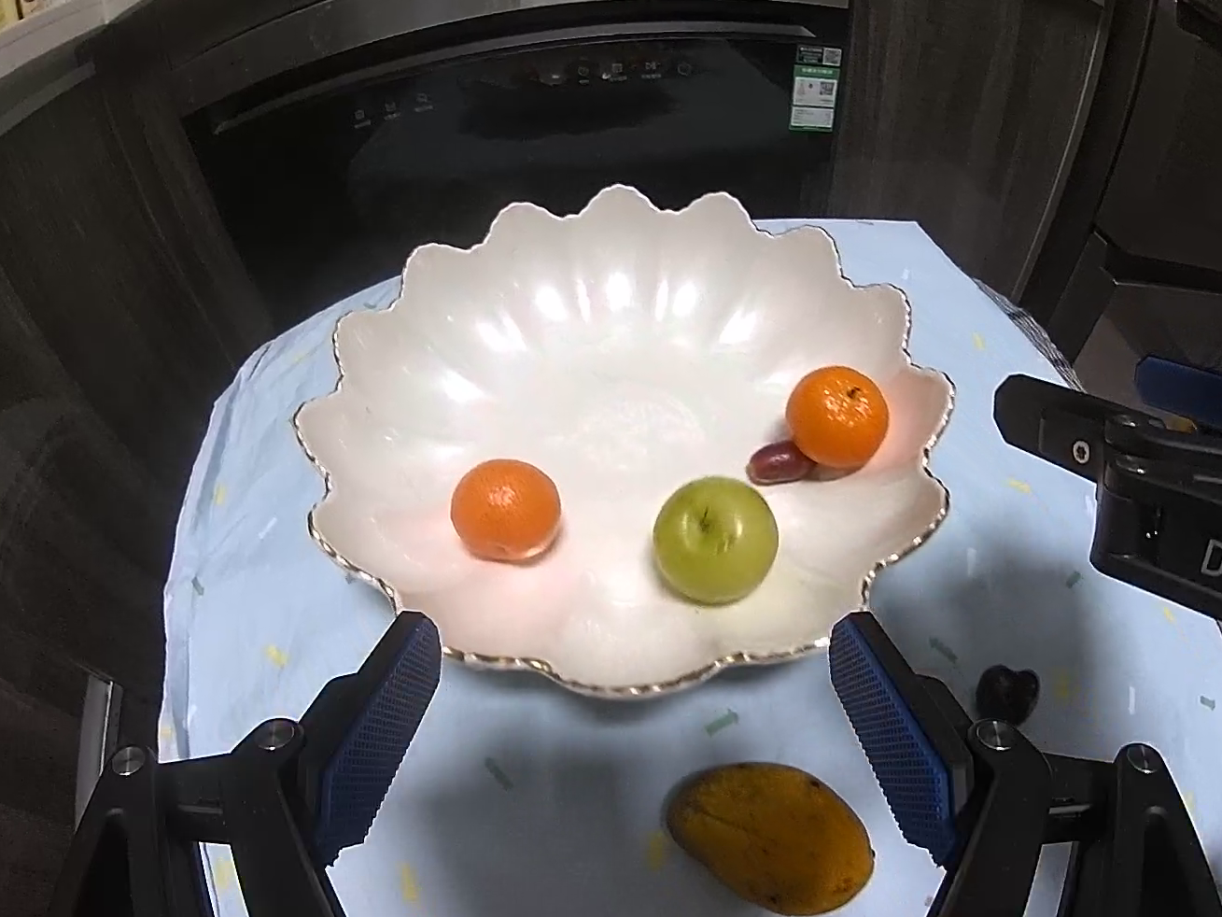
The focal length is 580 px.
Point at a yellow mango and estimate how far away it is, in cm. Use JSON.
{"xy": [770, 837], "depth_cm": 15.2}
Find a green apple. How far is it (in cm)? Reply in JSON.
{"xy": [714, 541], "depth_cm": 20.7}
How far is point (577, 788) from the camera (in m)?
0.19
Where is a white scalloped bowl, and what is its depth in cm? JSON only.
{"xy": [605, 354], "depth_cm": 32.2}
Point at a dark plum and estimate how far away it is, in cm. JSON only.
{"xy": [1006, 692], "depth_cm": 18.1}
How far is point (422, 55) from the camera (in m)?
0.35
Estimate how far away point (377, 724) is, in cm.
8.1
